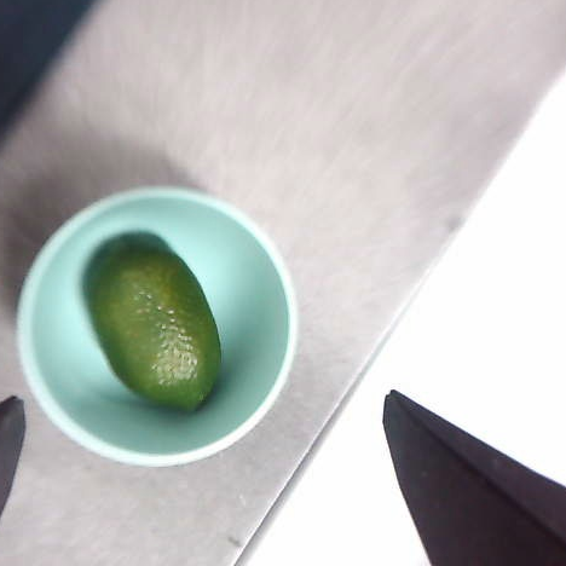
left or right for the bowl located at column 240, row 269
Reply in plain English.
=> Right, judging by the image.
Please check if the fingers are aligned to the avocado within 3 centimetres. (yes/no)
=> no
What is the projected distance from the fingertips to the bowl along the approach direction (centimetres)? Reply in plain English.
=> Estimated 14.6 centimetres.
